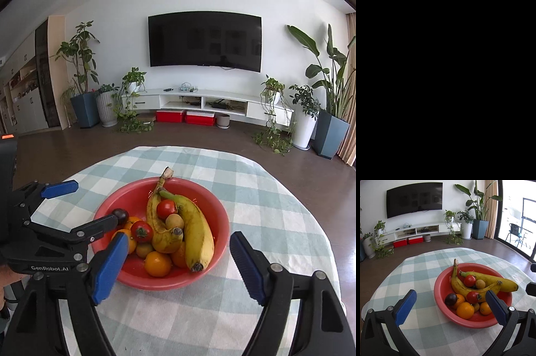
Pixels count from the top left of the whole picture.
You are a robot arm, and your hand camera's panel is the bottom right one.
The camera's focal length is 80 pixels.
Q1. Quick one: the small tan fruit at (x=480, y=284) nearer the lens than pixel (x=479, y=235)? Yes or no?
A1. Yes

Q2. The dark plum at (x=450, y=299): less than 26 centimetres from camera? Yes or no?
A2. Yes

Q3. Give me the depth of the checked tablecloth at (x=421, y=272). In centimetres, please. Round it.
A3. Looks like 32 centimetres.

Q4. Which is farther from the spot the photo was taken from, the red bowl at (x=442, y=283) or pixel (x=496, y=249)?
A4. Farther: pixel (x=496, y=249)

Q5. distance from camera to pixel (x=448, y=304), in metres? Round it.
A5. Roughly 0.18 metres.

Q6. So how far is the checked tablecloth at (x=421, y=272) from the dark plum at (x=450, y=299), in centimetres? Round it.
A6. Looks like 19 centimetres.

